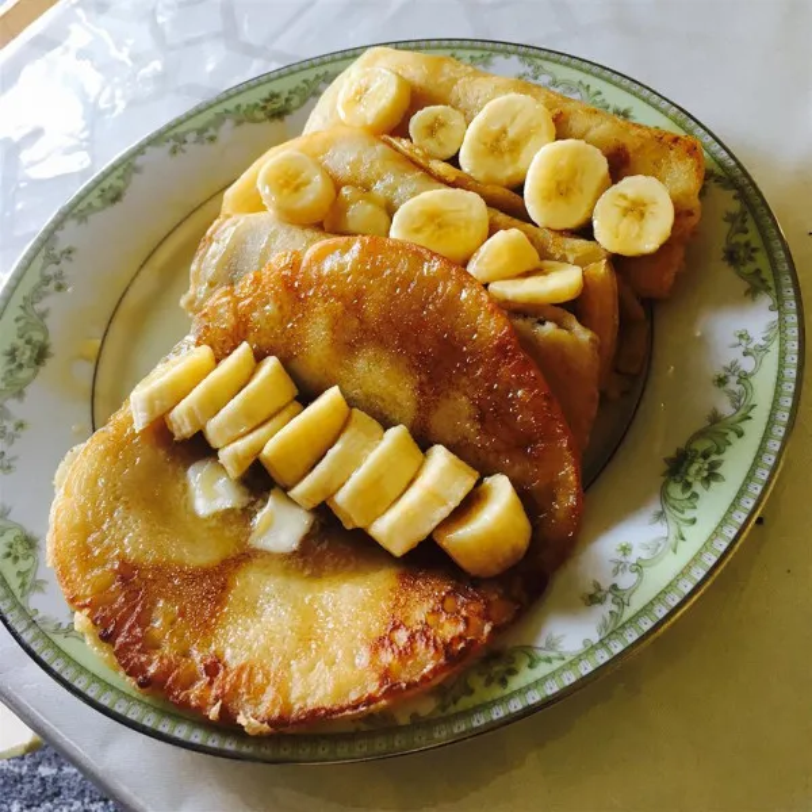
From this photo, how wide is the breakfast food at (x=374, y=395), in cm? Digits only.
14.9
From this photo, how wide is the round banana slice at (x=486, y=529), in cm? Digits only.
2.8
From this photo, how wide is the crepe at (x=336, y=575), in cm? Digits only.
16.0
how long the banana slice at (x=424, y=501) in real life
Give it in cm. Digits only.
3.5
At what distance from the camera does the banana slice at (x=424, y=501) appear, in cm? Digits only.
37.2
